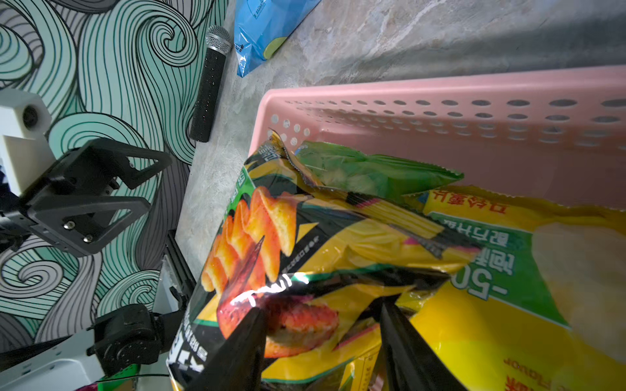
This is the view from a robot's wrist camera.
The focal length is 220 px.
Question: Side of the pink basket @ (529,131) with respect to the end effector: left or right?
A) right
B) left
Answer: A

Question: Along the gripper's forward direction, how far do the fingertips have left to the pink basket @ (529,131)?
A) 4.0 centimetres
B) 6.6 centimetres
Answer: B

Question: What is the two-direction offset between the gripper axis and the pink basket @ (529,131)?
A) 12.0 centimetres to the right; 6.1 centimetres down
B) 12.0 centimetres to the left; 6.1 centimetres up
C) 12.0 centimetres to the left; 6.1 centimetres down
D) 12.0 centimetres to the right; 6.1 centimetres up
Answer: D

